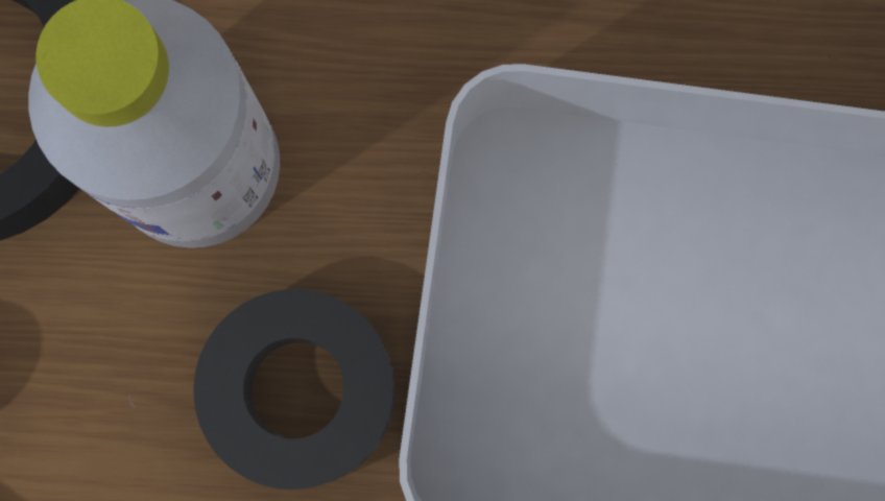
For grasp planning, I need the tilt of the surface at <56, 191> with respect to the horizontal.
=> 90 degrees
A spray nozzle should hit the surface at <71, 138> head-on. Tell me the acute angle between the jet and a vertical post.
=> 58 degrees
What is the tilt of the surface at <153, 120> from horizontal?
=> 58 degrees
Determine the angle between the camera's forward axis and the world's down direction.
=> 8 degrees
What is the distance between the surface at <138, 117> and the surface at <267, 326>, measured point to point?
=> 108mm
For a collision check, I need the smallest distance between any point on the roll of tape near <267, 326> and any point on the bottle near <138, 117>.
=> 25mm
